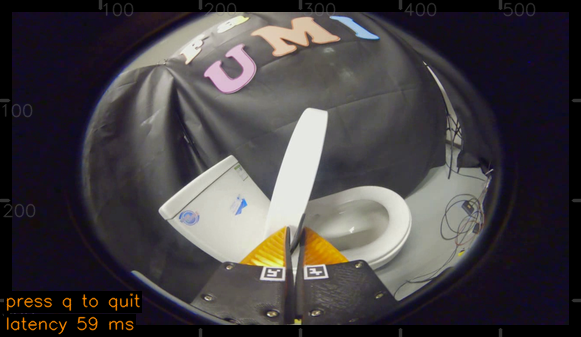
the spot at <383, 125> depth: 52.0 cm
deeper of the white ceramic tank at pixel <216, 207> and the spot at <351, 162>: the spot at <351, 162>
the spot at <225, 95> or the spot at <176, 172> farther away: the spot at <225, 95>
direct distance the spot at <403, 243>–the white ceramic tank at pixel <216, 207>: 48.2 cm
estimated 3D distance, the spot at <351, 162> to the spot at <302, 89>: 45.6 cm
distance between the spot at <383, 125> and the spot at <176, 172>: 100.4 cm
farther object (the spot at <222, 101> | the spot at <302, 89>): the spot at <222, 101>
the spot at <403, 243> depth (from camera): 21.3 cm
